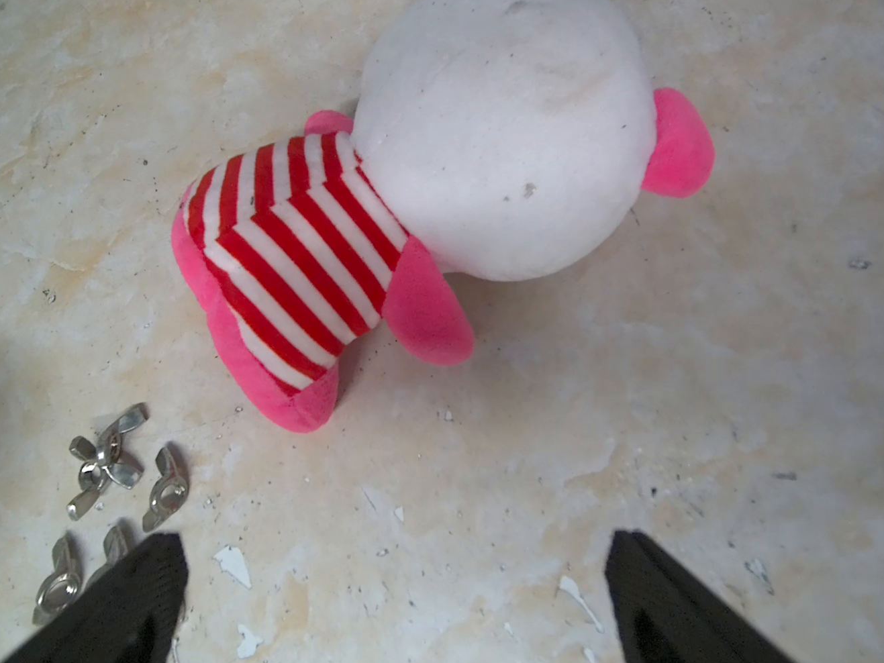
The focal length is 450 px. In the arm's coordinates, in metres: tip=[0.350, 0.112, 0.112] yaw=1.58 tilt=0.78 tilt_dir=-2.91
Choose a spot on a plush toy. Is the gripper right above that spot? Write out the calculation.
Plush toy: at (512, 135)
Going straight down, the gripper lands at: (430, 506)
Gap right in the picture ≈ 0.037 m
Gap up in the picture ≈ 0.108 m
Picture right, in the arm's axes = (cos(yaw), sin(yaw)) = (cos(1.58), sin(1.58)) = (-0.009, 1.000)
Picture up, in the arm's axes = (-sin(yaw), cos(yaw)) = (-1.000, -0.009)
Move = gap right × picture right + gap up × picture up = 0.037 × (-0.009, 1.000) + 0.108 × (-1.000, -0.009) = (-0.108, 0.036) m
New position = tip + move = (0.350, 0.112) + (-0.108, 0.036) = (0.242, 0.148) m
Distance to move = √((-0.108)² + 0.036²) = 0.114 m
Lined up (within 0.02 m)? 0.114 ≥ 0.02, so no
